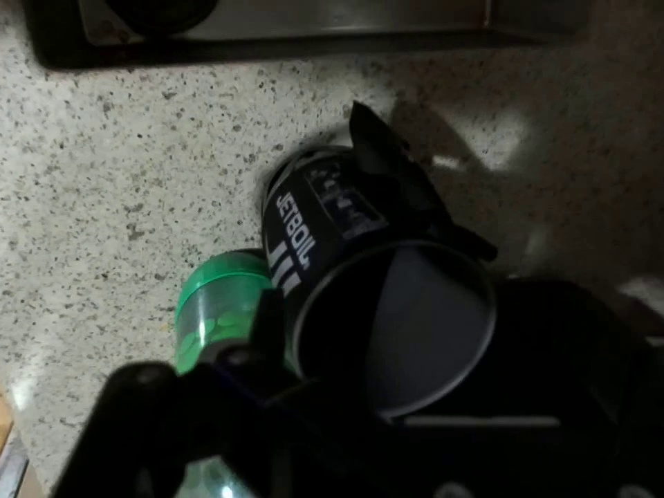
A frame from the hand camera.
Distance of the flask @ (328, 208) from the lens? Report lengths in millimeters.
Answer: 266
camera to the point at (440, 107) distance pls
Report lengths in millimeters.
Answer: 392
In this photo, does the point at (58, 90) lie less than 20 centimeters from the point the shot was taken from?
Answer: no
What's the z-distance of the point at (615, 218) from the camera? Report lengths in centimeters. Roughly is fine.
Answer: 49
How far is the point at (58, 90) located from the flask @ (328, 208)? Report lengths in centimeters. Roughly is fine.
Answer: 20
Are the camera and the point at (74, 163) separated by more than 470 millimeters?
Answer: no
